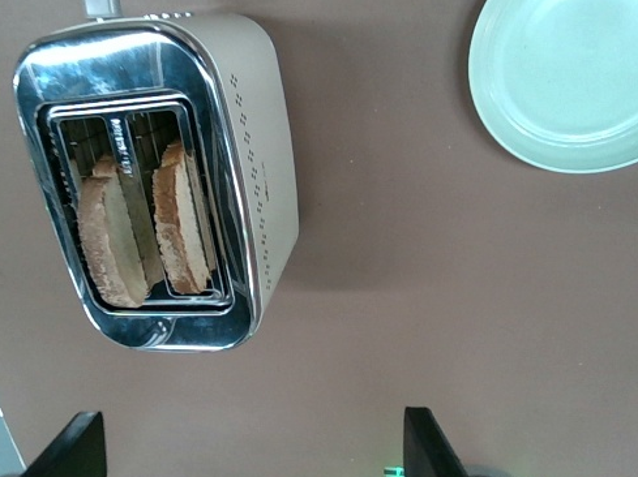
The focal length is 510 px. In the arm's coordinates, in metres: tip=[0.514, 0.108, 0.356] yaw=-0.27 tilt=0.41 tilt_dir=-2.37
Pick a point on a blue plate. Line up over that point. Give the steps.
Blue plate: at (586, 57)
Going straight down, the gripper lands at: (358, 134)
Offset right in the image ≈ 0.188 m
Offset up in the image ≈ 0.073 m
Image right, in the arm's axes = (cos(yaw), sin(yaw)) = (cos(-0.27), sin(-0.27)) = (0.964, -0.267)
Image up, in the arm's axes = (-sin(yaw), cos(yaw)) = (0.267, 0.964)
Move = offset right × image right + offset up × image up = 0.188 × (0.964, -0.267) + 0.073 × (0.267, 0.964) = (0.201, 0.020) m
Goal = tip + move = (0.514, 0.108) + (0.201, 0.020) = (0.715, 0.128) m
Length of the move = √(0.201² + 0.020²) = 0.202 m
Lined up before the move (within 0.02 m)? 0.202 ≥ 0.02, so no
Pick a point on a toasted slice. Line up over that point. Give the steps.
Toasted slice: at (176, 223)
Going straight down, the gripper lands at: (358, 134)
Offset right in the image ≈ -0.092 m
Offset up in the image ≈ -0.004 m
Image right, in the arm's axes = (cos(yaw), sin(yaw)) = (cos(-0.27), sin(-0.27)) = (0.964, -0.267)
Image up, in the arm's axes = (-sin(yaw), cos(yaw)) = (0.267, 0.964)
Move = offset right × image right + offset up × image up = -0.092 × (0.964, -0.267) + (-0.004) × (0.267, 0.964) = (-0.090, 0.021) m
Goal = tip + move = (0.514, 0.108) + (-0.090, 0.021) = (0.424, 0.129) m
Length of the move = √((-0.090)² + 0.021²) = 0.092 m
Lined up before the move (within 0.02 m)? 0.092 ≥ 0.02, so no
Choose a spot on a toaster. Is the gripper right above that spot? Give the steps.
Toaster: at (119, 87)
Going straight down, the gripper lands at: (358, 134)
Offset right in the image ≈ -0.137 m
Offset up in the image ≈ 0.073 m
Image right, in the arm's axes = (cos(yaw), sin(yaw)) = (cos(-0.27), sin(-0.27)) = (0.964, -0.267)
Image up, in the arm's axes = (-sin(yaw), cos(yaw)) = (0.267, 0.964)
Move = offset right × image right + offset up × image up = -0.137 × (0.964, -0.267) + 0.073 × (0.267, 0.964) = (-0.113, 0.107) m
Goal = tip + move = (0.514, 0.108) + (-0.113, 0.107) = (0.401, 0.215) m
Length of the move = √((-0.113)² + 0.107²) = 0.156 m
Lined up (within 0.02 m)? 0.156 ≥ 0.02, so no
